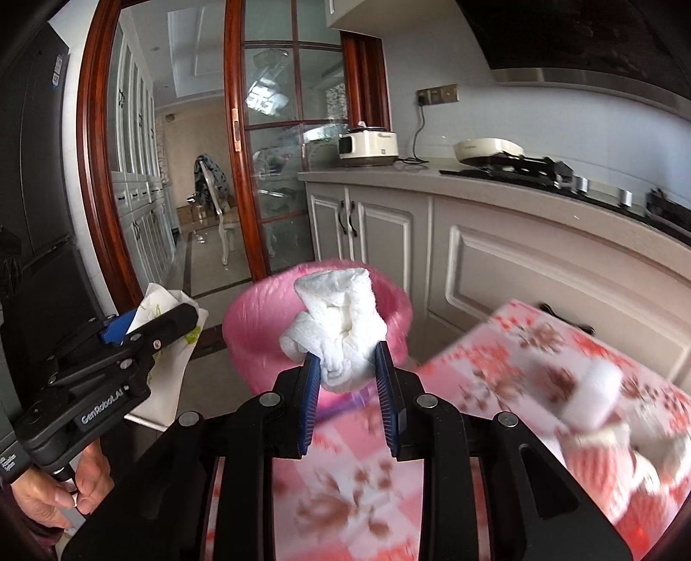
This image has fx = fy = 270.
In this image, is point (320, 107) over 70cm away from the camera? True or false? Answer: true
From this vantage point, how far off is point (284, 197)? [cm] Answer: about 135cm
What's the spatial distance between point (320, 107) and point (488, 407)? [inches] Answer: about 60in
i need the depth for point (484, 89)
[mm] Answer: about 777mm
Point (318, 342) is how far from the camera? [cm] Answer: about 11cm
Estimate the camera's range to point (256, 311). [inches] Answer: about 16in
